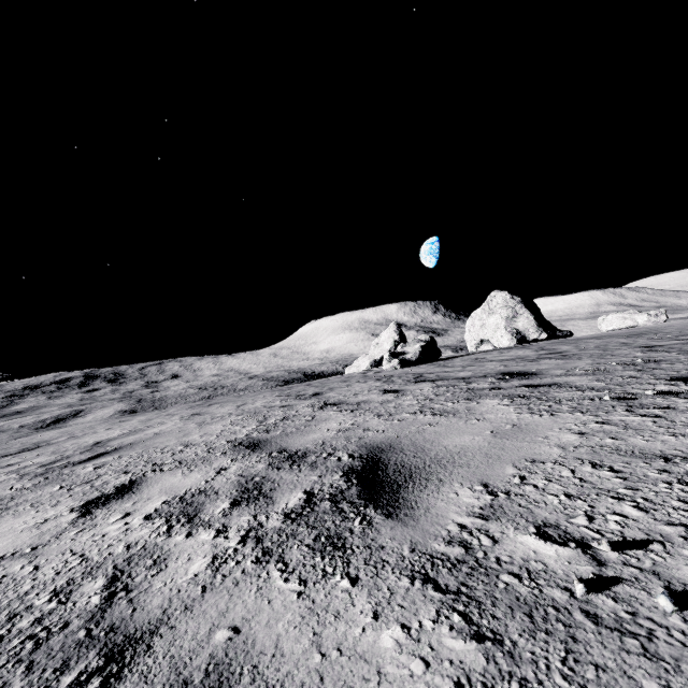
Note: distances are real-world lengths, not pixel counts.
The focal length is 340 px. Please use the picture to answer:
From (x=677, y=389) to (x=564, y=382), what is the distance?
1134 millimetres

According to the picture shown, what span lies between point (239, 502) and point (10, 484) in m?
3.28

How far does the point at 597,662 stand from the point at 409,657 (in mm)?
380

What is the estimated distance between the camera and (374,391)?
20.2 ft

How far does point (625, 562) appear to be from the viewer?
96 centimetres

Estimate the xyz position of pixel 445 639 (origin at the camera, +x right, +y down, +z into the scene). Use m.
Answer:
(0.24, 0.69, 0.80)

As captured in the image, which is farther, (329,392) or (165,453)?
(329,392)

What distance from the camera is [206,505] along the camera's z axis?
1.91 meters

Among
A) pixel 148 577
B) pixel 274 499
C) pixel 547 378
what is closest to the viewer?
pixel 148 577

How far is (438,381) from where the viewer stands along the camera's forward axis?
6.15m

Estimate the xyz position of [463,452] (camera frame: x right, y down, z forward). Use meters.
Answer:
(0.70, 0.63, 2.01)

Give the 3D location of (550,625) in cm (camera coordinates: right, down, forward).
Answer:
(48, 65, 80)

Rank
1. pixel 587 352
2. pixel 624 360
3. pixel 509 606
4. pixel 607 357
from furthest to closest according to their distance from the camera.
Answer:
pixel 587 352 > pixel 607 357 > pixel 624 360 > pixel 509 606

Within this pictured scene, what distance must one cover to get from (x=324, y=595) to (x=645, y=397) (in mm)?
2877

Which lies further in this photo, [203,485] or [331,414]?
[331,414]

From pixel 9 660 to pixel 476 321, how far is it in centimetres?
3277

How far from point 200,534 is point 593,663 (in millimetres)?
1462

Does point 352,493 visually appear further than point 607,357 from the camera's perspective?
No

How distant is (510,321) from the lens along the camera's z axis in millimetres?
29266

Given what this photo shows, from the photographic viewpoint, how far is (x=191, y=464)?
9.61 feet

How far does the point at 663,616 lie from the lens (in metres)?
0.78

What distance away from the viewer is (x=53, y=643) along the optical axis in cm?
102

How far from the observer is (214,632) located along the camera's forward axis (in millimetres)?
944
